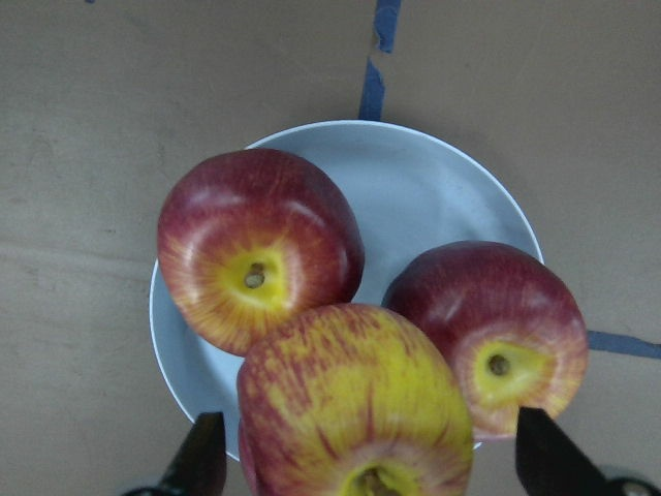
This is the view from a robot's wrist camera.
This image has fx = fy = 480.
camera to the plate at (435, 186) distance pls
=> 21.4 cm
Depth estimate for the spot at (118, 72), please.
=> 21.1 cm
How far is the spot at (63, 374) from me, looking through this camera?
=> 25.1 cm
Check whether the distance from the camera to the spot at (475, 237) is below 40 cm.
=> yes
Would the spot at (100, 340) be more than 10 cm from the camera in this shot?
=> yes
